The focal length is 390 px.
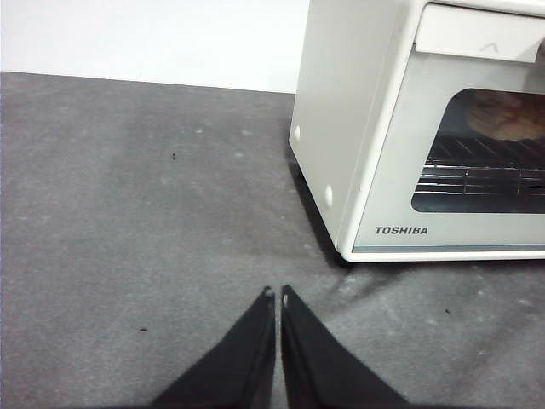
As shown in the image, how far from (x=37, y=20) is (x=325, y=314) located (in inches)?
24.58

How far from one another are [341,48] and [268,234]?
0.16 metres

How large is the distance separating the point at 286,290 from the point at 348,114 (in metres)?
0.18

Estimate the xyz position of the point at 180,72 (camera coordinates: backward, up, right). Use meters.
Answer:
(-0.665, 0.226, -0.168)

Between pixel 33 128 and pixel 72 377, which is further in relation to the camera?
pixel 33 128

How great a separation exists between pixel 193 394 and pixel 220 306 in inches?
8.15

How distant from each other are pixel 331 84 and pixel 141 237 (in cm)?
19.7

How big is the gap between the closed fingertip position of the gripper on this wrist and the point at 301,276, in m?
0.18

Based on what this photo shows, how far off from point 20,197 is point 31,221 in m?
0.04

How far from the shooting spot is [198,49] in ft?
2.12

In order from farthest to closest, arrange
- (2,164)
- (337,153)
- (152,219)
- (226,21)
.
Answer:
(226,21)
(2,164)
(152,219)
(337,153)

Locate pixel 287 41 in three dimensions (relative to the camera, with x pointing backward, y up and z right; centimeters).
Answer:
(-66.0, 27.8, 1.4)

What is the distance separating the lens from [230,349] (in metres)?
0.08

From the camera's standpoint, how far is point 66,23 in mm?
598

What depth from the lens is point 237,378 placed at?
72mm

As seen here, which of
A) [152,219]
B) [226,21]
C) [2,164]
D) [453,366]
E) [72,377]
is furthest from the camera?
[226,21]

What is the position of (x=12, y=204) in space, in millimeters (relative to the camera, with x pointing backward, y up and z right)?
(-337, 0, -231)

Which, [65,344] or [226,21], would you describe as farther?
[226,21]

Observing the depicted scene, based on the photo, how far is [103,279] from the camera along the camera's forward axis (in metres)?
0.28

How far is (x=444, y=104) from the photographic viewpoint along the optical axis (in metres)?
0.23

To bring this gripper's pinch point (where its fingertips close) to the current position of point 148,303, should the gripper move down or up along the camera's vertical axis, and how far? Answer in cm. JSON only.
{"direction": "down", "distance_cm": 4.0}

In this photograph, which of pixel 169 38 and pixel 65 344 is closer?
pixel 65 344

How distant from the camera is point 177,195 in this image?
38.1cm

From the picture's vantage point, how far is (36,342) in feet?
0.75

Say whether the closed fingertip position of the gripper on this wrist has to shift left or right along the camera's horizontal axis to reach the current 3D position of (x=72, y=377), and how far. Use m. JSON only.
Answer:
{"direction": "left", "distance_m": 0.114}

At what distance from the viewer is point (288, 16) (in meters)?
0.64

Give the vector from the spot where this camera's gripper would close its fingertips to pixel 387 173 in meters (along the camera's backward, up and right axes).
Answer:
(-0.118, 0.047, 0.071)
